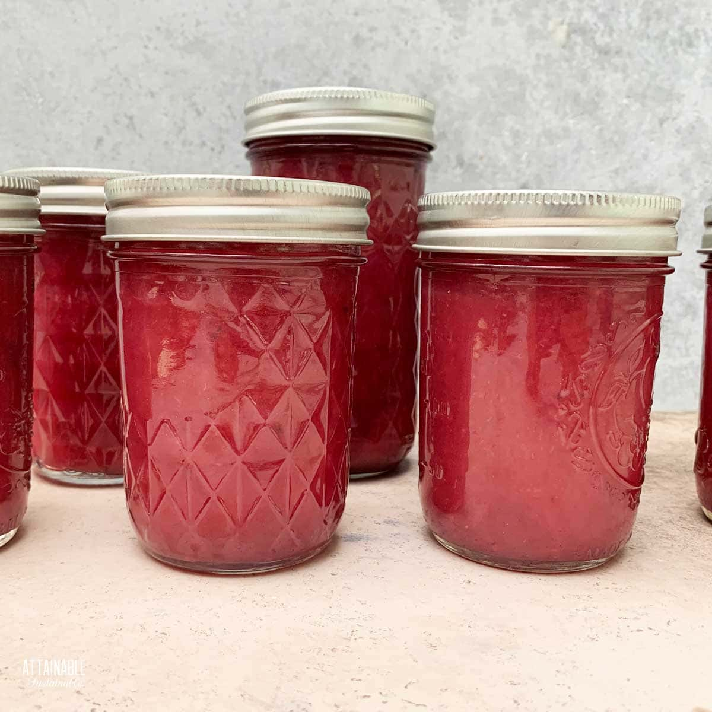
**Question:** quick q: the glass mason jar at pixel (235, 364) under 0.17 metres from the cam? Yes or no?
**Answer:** no

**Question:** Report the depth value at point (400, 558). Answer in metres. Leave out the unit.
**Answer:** 0.35

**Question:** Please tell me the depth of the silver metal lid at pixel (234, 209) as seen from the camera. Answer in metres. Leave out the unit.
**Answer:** 0.31

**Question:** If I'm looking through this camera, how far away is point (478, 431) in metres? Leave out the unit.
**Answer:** 0.33

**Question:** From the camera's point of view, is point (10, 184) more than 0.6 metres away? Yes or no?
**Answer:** no

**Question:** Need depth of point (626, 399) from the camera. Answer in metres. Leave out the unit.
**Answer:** 0.33

